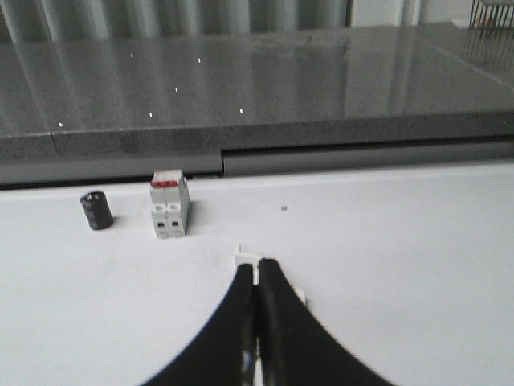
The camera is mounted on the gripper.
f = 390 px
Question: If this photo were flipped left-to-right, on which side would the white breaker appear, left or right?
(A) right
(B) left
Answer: (A)

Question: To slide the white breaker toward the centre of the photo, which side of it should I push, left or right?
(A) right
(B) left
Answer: (B)

